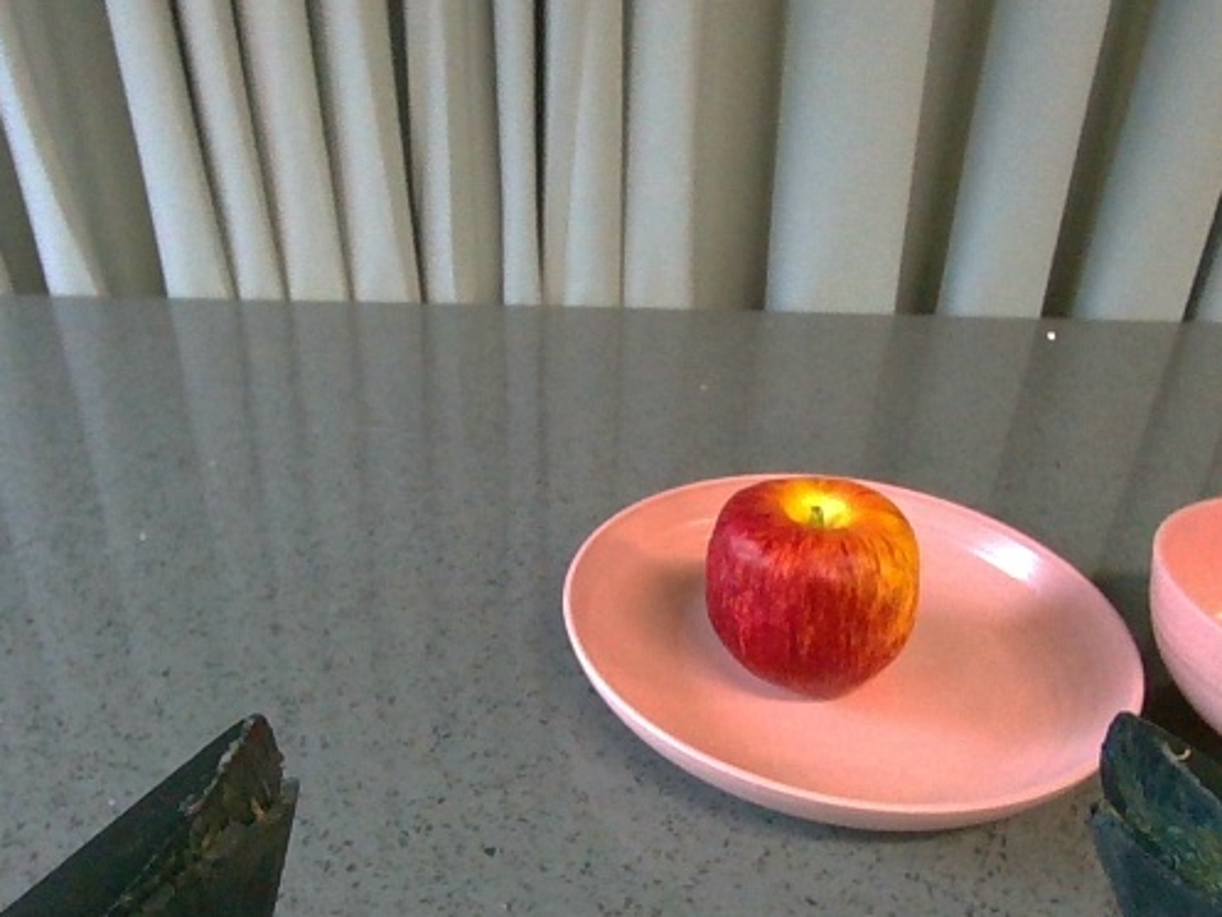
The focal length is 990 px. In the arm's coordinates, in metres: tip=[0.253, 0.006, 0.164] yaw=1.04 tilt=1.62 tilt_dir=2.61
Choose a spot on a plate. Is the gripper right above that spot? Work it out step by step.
Plate: at (1004, 682)
Spot straight below the gripper: below the picture
Offset right in the picture ≈ 0.144 m
Offset up in the picture ≈ 0.196 m
Picture right, in the arm's axes = (cos(yaw), sin(yaw)) = (cos(1.04), sin(1.04)) = (0.506, 0.862)
Picture up, in the arm's axes = (-sin(yaw), cos(yaw)) = (-0.862, 0.506)
Move = offset right × picture right + offset up × picture up = 0.144 × (0.506, 0.862) + 0.196 × (-0.862, 0.506) = (-0.096, 0.223) m
Goal = tip + move = (0.253, 0.006) + (-0.096, 0.223) = (0.157, 0.229) m
Distance to move = √((-0.096)² + 0.223²) = 0.243 m
Lined up (within 0.02 m)? 0.243 ≥ 0.02, so no
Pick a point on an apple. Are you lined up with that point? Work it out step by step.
Apple: at (815, 588)
Spot straight below the gripper: below the picture
Offset right in the picture ≈ 0.066 m
Offset up in the picture ≈ 0.177 m
Picture right, in the arm's axes = (cos(yaw), sin(yaw)) = (cos(1.04), sin(1.04)) = (0.506, 0.862)
Picture up, in the arm's axes = (-sin(yaw), cos(yaw)) = (-0.862, 0.506)
Move = offset right × picture right + offset up × picture up = 0.066 × (0.506, 0.862) + 0.177 × (-0.862, 0.506) = (-0.119, 0.146) m
Goal = tip + move = (0.253, 0.006) + (-0.119, 0.146) = (0.134, 0.152) m
Distance to move = √((-0.119)² + 0.146²) = 0.188 m
Lined up (within 0.02 m)? 0.188 ≥ 0.02, so no
